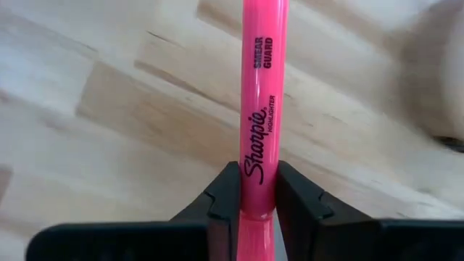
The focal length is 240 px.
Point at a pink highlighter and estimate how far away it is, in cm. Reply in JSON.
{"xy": [264, 11], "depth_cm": 8.2}
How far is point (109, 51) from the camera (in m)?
0.145
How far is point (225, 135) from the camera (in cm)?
16.6
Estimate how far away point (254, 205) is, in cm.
9.2
